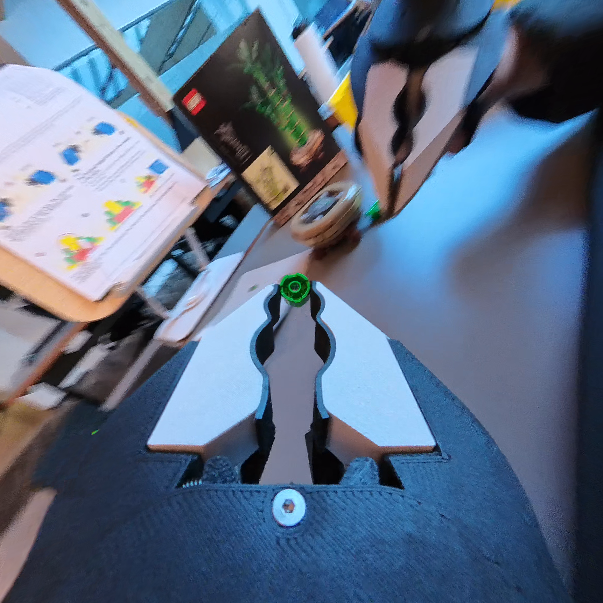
(1) how far is the surface at column 171, row 82 from the surface at column 596, row 4 in real life
Give it in feet. Format: JSON
Solution: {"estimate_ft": 18.3}
(2) From the camera, how far is the surface at column 19, row 445 in feet? Format: JSON
Solution: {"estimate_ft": 11.6}
(3) Say the depth of the surface at column 596, row 4. Give it in feet. Format: JSON
Solution: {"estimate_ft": 0.7}
(4) Give me the depth of the surface at column 442, row 120. Give it in feet. Format: JSON
Solution: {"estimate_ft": 0.6}
(5) Is the surface at column 2, row 344 more than 20 ft from where the picture was taken? Format: JSON
Solution: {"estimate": false}
(6) Would you say the surface at column 194, row 119 or the surface at column 29, row 417 is farther from the camera? Format: JSON
Solution: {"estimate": "surface at column 29, row 417"}
(7) Can you tell if the surface at column 171, row 82 is more than 6.5 ft away from the camera? Format: JSON
Solution: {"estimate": true}
